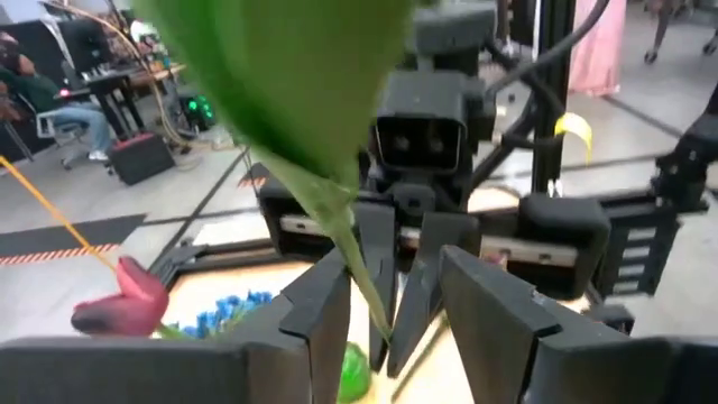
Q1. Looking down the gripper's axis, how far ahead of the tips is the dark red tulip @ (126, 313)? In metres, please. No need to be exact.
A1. 0.08

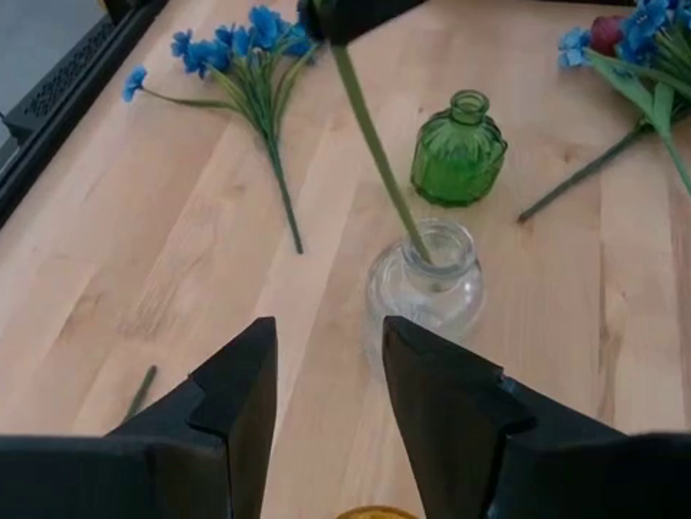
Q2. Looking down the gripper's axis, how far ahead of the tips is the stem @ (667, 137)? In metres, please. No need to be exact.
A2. 0.28

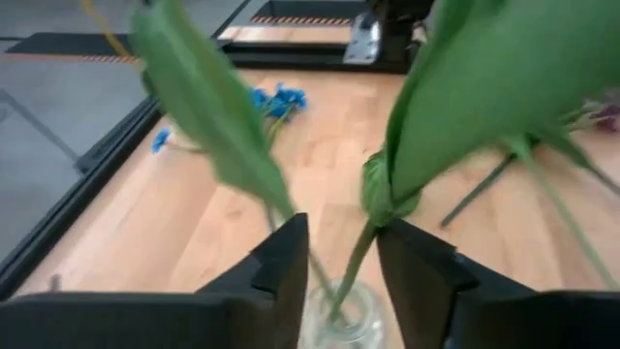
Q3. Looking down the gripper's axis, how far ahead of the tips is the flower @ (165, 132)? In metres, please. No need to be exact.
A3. 0.33

